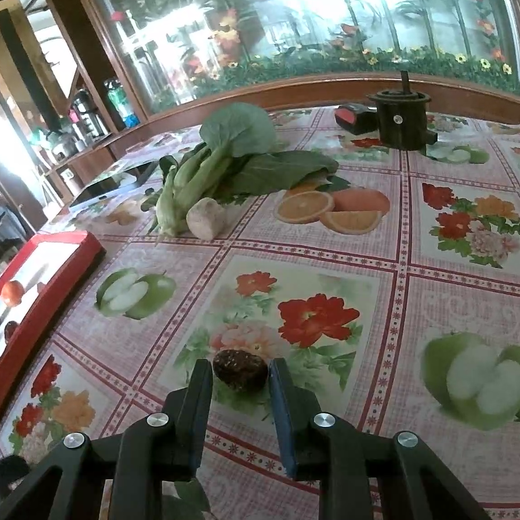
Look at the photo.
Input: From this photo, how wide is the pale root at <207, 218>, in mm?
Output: about 30 millimeters
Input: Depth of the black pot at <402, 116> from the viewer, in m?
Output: about 0.202 meters
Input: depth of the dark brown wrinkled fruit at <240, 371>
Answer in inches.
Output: about 4.8 inches
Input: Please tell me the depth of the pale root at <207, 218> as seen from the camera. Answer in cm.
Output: about 20.0 centimeters
